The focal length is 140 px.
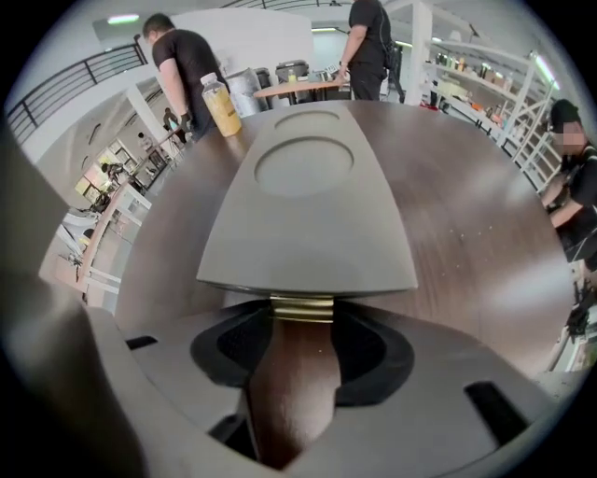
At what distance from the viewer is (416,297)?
10.4 centimetres

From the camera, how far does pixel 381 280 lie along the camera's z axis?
0.204 feet

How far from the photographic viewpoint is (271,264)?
7.4cm

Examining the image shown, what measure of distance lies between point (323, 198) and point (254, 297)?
0.363 ft

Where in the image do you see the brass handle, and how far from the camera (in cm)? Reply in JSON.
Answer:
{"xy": [302, 308], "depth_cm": 8.7}

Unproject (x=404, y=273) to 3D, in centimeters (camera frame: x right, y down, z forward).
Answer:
(5.4, 2.0, 6.2)

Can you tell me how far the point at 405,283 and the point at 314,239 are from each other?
0.06 meters

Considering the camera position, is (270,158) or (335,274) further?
(270,158)

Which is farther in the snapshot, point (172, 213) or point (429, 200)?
point (172, 213)

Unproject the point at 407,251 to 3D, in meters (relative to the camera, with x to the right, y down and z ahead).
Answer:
(0.061, 0.010, 0.069)

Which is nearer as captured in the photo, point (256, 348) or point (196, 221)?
point (256, 348)

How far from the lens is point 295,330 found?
11.2 cm

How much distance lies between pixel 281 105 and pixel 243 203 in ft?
8.06

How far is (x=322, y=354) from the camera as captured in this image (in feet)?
0.32

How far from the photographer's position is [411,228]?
0.444 ft

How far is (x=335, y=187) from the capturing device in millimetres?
93

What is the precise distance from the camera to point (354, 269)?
0.227ft

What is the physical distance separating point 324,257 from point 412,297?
0.11 m
